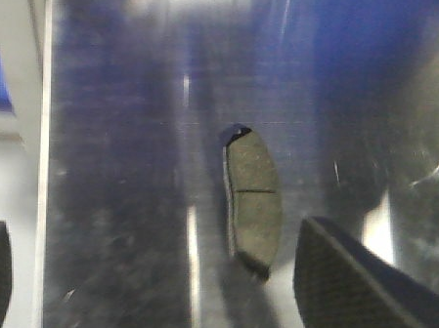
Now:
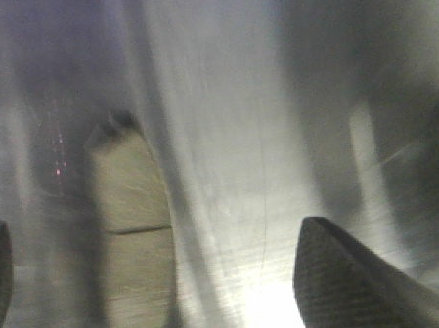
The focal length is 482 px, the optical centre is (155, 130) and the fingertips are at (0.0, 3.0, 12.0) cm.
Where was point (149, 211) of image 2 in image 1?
[263, 179]
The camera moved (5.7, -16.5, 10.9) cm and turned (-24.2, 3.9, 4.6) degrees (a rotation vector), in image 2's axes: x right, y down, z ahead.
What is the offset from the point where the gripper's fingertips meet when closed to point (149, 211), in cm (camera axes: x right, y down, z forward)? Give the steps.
Same point in image 1: (263, 179)
Lens distortion: small
Without the rotation = (263, 179) rotated by (24.2, -3.9, -4.6) degrees = (228, -38)
Parallax in y = -38 - 211 = -249 px
Pixels from centre = -38 - 130 = -168 px
Depth = (focal length * move down - pixels from centre * move ahead) / parallax = (482 * (-16.5) - (-168) * 10.9) / (-249) = (-7953 - (-1831.2)) / (-249) = -6121.8 / (-249) = 24.6 cm
Right of the camera = (x - centre x) * depth / focal length = (149 - 155) * 24.6 / 482 = -0.3 cm
Down from the camera = (y - centre y) * depth / focal length = (211 - 130) * 24.6 / 482 = 4.1 cm
Offset = (right, down, depth) - fingertips = (-0.3, 4.1, 24.6) - (0.0, 3.0, 12.0) = (-0.3, 1.1, 12.6) cm
If I closed now, would that point be between the fingertips? no
